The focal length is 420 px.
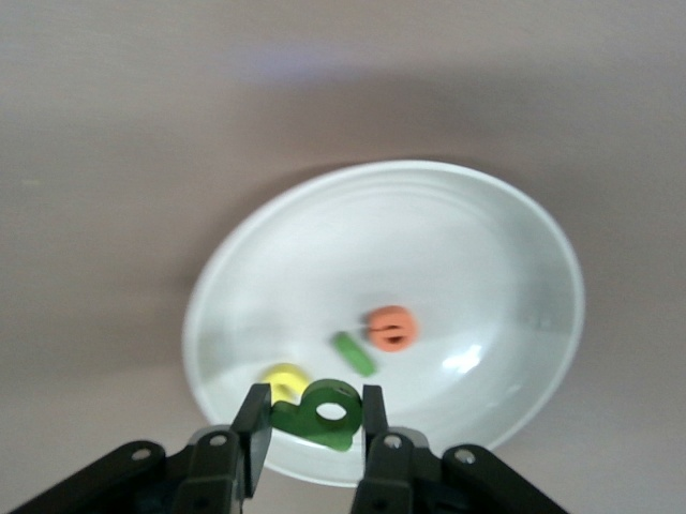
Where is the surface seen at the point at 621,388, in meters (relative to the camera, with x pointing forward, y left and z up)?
(0.273, -0.183, -0.086)

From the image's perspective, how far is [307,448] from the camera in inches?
9.96

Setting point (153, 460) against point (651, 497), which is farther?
point (651, 497)

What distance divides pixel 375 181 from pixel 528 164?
79mm

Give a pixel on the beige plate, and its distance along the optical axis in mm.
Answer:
(429, 236), 204 mm

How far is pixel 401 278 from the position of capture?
0.214m

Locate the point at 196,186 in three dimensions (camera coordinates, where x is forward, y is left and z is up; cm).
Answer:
(18.8, 6.8, 3.3)

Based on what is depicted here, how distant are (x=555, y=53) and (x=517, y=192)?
6.3cm

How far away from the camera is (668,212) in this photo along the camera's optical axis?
0.219 metres

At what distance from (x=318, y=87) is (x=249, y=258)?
0.267ft

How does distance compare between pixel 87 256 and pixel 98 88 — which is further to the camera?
pixel 87 256

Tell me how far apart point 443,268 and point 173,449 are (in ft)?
0.656

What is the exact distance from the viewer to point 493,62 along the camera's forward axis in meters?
0.178

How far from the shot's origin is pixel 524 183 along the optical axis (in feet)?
0.668

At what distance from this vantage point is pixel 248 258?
0.191 meters

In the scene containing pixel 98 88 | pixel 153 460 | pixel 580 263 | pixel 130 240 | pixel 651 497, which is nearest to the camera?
pixel 153 460

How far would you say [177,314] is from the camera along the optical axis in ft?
0.706

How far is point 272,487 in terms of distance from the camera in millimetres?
282
